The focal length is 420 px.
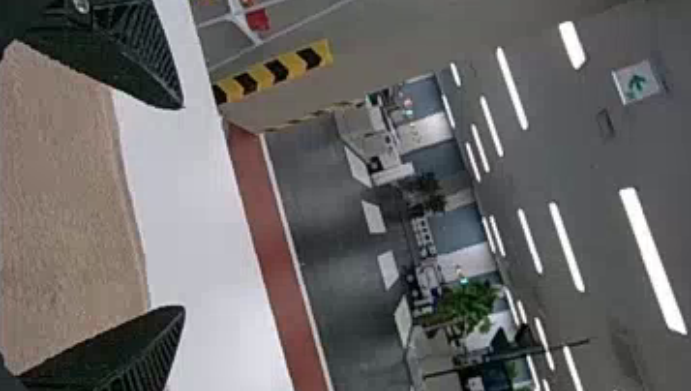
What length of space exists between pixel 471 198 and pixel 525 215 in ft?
12.101

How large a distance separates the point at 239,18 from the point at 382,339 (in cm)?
430.0

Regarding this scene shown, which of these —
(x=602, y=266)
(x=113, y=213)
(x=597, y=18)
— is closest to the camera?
(x=113, y=213)

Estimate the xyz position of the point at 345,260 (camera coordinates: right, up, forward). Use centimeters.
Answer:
(0.0, -74.3, 479.3)

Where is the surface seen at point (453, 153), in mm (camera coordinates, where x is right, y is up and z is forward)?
(3070, 1174, 11927)

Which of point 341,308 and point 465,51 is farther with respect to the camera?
point 341,308

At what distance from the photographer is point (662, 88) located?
2.664 meters

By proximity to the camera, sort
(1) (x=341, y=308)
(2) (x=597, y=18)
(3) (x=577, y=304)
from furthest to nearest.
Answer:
1. (3) (x=577, y=304)
2. (1) (x=341, y=308)
3. (2) (x=597, y=18)

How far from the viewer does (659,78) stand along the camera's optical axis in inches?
105.01

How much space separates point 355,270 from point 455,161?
775.9 centimetres

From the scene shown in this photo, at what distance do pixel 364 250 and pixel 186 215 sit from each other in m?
5.514

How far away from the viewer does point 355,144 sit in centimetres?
787.3

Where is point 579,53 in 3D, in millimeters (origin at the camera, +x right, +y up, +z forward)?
(2064, 1253, 3698)

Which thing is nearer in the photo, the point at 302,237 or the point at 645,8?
the point at 645,8

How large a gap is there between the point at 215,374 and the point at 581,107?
4511mm

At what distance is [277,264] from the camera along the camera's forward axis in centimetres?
293.6

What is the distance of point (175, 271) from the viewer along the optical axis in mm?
405

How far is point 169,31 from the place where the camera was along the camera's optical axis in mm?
542

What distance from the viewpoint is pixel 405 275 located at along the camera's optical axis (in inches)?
366.01

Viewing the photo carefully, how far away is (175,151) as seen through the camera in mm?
470

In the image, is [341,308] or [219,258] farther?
[341,308]

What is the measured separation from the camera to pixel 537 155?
6162 mm

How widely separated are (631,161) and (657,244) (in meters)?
0.720
